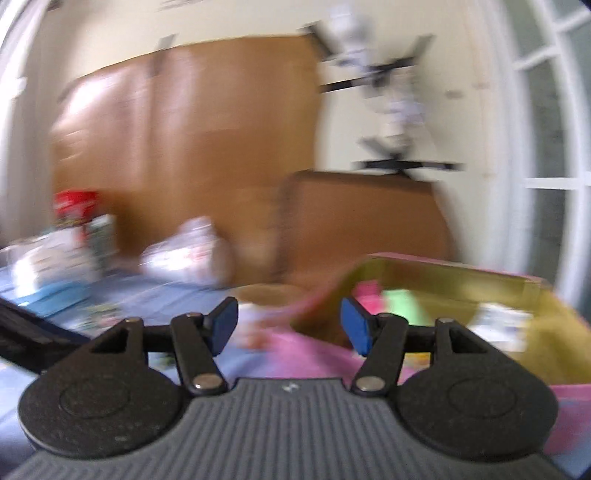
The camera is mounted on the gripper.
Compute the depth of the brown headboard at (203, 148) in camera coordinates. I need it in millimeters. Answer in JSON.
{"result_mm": 550}
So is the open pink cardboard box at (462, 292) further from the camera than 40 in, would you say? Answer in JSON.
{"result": false}
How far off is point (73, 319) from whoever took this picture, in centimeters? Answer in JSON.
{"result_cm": 29}
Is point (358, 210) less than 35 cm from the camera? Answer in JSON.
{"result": false}
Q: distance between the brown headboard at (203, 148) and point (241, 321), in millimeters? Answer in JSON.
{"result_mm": 406}
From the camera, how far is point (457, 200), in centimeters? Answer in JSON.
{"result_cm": 52}
